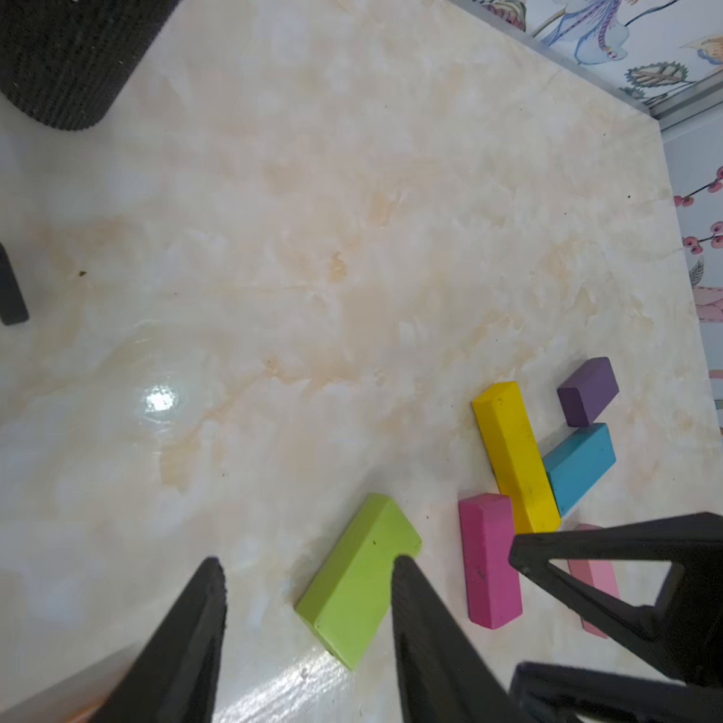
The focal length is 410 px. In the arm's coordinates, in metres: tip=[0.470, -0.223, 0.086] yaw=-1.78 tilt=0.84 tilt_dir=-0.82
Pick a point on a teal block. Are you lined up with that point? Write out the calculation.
Teal block: at (581, 467)
Where the gripper would land if it went straight down: (210, 527)
Error right in the image ≈ 0.256 m
Error up in the image ≈ 0.011 m
Image right, in the arm's axes = (cos(yaw), sin(yaw)) = (cos(-1.78), sin(-1.78)) = (-0.208, -0.978)
Image up, in the arm's axes = (-sin(yaw), cos(yaw)) = (0.978, -0.208)
Move = error right * image right + error up * image up = 0.256 * (-0.208, -0.978) + 0.011 * (0.978, -0.208) = (-0.042, -0.253) m
Goal = tip + move = (0.470, -0.223) + (-0.042, -0.253) = (0.428, -0.476) m
Length of the move = sqrt((-0.042)^2 + (-0.253)^2) = 0.256 m
Lined up (within 0.02 m)? 0.256 >= 0.02, so no
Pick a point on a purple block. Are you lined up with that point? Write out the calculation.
Purple block: at (587, 390)
Where the gripper would land if it went straight down: (210, 527)
Error right in the image ≈ 0.275 m
Error up in the image ≈ 0.062 m
Image right, in the arm's axes = (cos(yaw), sin(yaw)) = (cos(-1.78), sin(-1.78)) = (-0.208, -0.978)
Image up, in the arm's axes = (-sin(yaw), cos(yaw)) = (0.978, -0.208)
Move = error right * image right + error up * image up = 0.275 * (-0.208, -0.978) + 0.062 * (0.978, -0.208) = (0.003, -0.282) m
Goal = tip + move = (0.470, -0.223) + (0.003, -0.282) = (0.473, -0.505) m
Length of the move = sqrt(0.003^2 + (-0.282)^2) = 0.282 m
Lined up (within 0.02 m)? 0.282 >= 0.02, so no
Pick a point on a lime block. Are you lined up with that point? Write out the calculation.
Lime block: at (354, 583)
Where the gripper would land if it went straight down: (210, 527)
Error right in the image ≈ 0.059 m
Error up in the image ≈ -0.025 m
Image right, in the arm's axes = (cos(yaw), sin(yaw)) = (cos(-1.78), sin(-1.78)) = (-0.208, -0.978)
Image up, in the arm's axes = (-sin(yaw), cos(yaw)) = (0.978, -0.208)
Move = error right * image right + error up * image up = 0.059 * (-0.208, -0.978) + (-0.025) * (0.978, -0.208) = (-0.037, -0.053) m
Goal = tip + move = (0.470, -0.223) + (-0.037, -0.053) = (0.433, -0.276) m
Length of the move = sqrt((-0.037)^2 + (-0.053)^2) = 0.065 m
Lined up (within 0.02 m)? 0.065 >= 0.02, so no
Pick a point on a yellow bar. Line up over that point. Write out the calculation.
Yellow bar: at (513, 458)
Where the gripper would land if it went straight down: (210, 527)
Error right in the image ≈ 0.178 m
Error up in the image ≈ 0.019 m
Image right, in the arm's axes = (cos(yaw), sin(yaw)) = (cos(-1.78), sin(-1.78)) = (-0.208, -0.978)
Image up, in the arm's axes = (-sin(yaw), cos(yaw)) = (0.978, -0.208)
Move = error right * image right + error up * image up = 0.178 * (-0.208, -0.978) + 0.019 * (0.978, -0.208) = (-0.018, -0.178) m
Goal = tip + move = (0.470, -0.223) + (-0.018, -0.178) = (0.452, -0.401) m
Length of the move = sqrt((-0.018)^2 + (-0.178)^2) = 0.179 m
Lined up before the move (within 0.02 m)? 0.179 >= 0.02, so no
